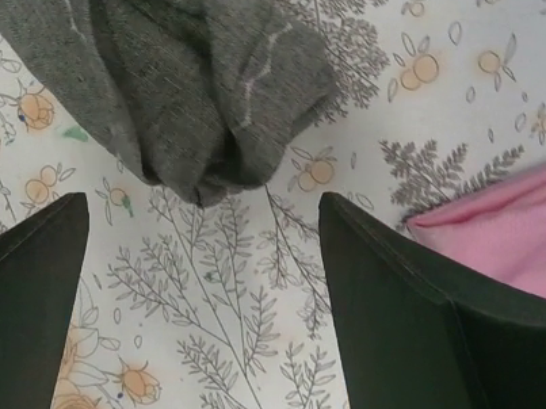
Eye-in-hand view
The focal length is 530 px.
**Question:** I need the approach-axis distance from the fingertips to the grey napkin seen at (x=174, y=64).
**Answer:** 7.6 centimetres in the pointing direction.

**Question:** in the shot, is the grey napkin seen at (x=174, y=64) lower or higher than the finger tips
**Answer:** In the shot, the grey napkin seen at (x=174, y=64) appears higher than the finger tips.

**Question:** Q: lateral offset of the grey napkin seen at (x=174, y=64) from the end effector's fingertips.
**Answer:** For the grey napkin seen at (x=174, y=64): 1.2 centimetres to the left.

